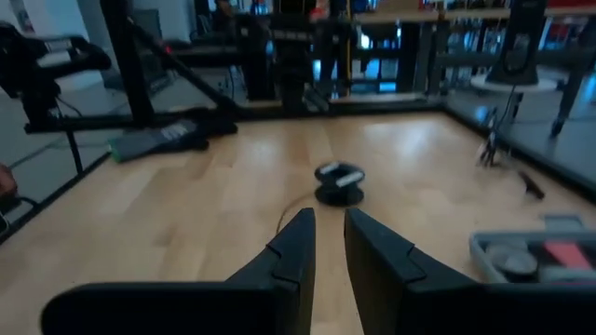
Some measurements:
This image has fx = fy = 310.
Estimate how much forward motion is left before the fingertips draw even with the small black spool. Use inches. No need to be exact. Leave out the unit.
11
Is the small black spool located at the right of the gripper, in this picture?
Yes
